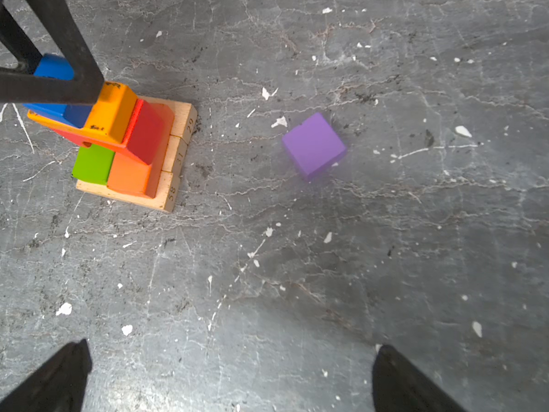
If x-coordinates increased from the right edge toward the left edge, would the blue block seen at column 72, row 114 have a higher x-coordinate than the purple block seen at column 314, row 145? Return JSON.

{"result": "yes"}

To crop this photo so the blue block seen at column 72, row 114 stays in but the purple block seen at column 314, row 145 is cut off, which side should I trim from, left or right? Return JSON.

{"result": "right"}

